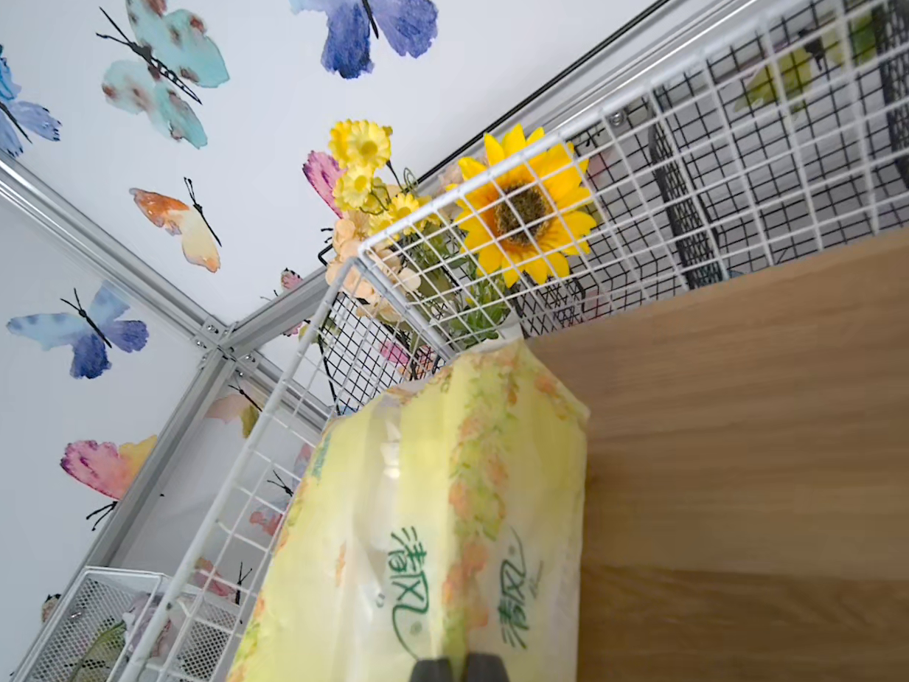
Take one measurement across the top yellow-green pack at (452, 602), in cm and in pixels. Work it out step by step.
Real span ≈ 8.8 cm
Endpoints: (260, 594), (578, 608)
Span in pixels = sqrt((578 - 260)^2 + (608 - 594)^2) = 318 px
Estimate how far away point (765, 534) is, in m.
0.117
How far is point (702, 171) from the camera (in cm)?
35.3
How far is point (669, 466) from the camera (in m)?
0.142
